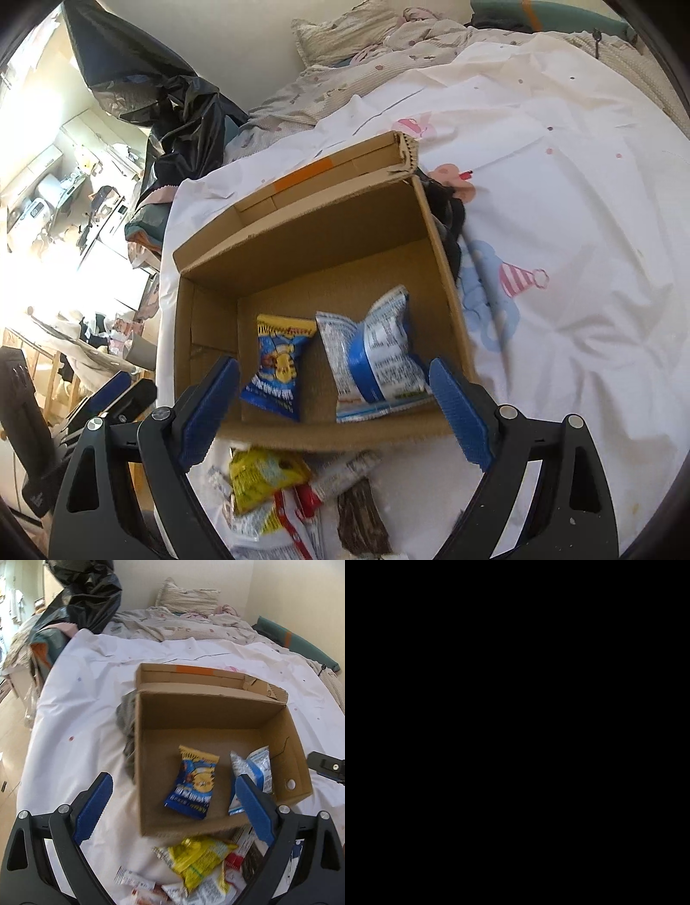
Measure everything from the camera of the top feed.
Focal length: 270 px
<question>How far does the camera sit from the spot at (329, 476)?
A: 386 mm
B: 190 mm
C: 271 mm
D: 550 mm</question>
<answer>B</answer>
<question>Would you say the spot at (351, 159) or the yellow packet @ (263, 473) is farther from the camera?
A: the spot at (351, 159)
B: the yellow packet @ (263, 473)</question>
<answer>A</answer>
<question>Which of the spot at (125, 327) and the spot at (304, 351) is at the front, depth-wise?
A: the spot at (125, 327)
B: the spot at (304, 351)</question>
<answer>B</answer>
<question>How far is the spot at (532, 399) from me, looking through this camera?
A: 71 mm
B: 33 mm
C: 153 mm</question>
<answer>C</answer>
